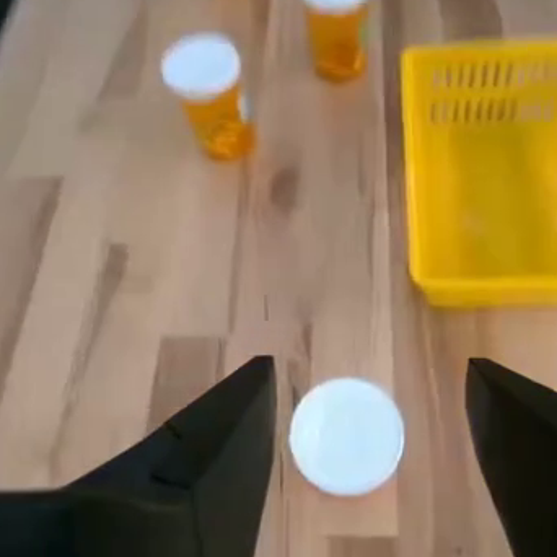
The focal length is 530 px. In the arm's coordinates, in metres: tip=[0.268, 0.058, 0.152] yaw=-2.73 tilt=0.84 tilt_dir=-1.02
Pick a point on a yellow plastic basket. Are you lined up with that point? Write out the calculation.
Yellow plastic basket: pixel (535, 225)
Where the gripper would land if lowered straight down: (398, 456)
Gap right in the picture ≈ 0.084 m
Gap up in the picture ≈ 0.139 m
Picture right, in the arm's axes = (cos(yaw), sin(yaw)) = (cos(-2.73), sin(-2.73)) = (-0.916, -0.400)
Picture up, in the arm's axes = (-sin(yaw), cos(yaw)) = (0.400, -0.916)
Move = gap right * picture right + gap up * picture up = 0.084 * (-0.916, -0.400) + 0.139 * (0.400, -0.916) = (-0.021, -0.161) m
Goal = tip + move = (0.268, 0.058) + (-0.021, -0.161) = (0.247, -0.103) m
Length of the move = sqrt((-0.021)^2 + (-0.161)^2) = 0.162 m
Lined up (within 0.02 m)? 0.162 >= 0.02, so no
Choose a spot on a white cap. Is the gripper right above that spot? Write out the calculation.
White cap: pixel (346, 422)
Where the gripper would land if lowered straight down: (398, 456)
Gap right in the picture ≈ -0.019 m
Gap up in the picture ≈ 0.013 m
Picture right, in the arm's axes = (cos(yaw), sin(yaw)) = (cos(-2.73), sin(-2.73)) = (-0.916, -0.400)
Picture up, in the arm's axes = (-sin(yaw), cos(yaw)) = (0.400, -0.916)
Move = gap right * picture right + gap up * picture up = -0.019 * (-0.916, -0.400) + 0.013 * (0.400, -0.916) = (0.023, -0.004) m
Goal = tip + move = (0.268, 0.058) + (0.023, -0.004) = (0.291, 0.054) m
Length of the move = sqrt(0.023^2 + (-0.004)^2) = 0.023 m
Lined up (within 0.02 m)? 0.023 >= 0.02, so no
